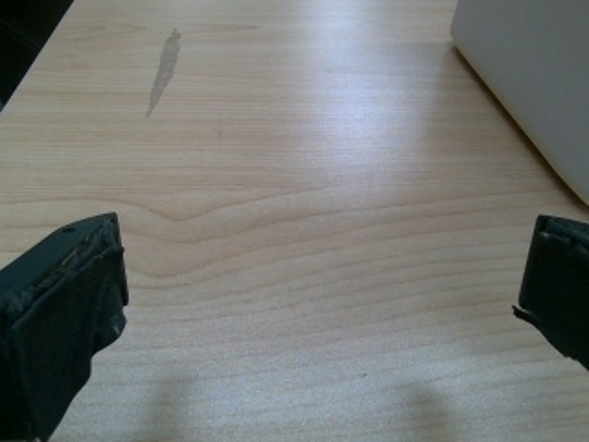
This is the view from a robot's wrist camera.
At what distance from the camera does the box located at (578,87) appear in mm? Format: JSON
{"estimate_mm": 154}

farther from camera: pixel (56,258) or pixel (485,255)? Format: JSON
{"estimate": "pixel (485,255)"}

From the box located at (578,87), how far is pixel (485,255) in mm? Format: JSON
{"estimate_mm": 74}

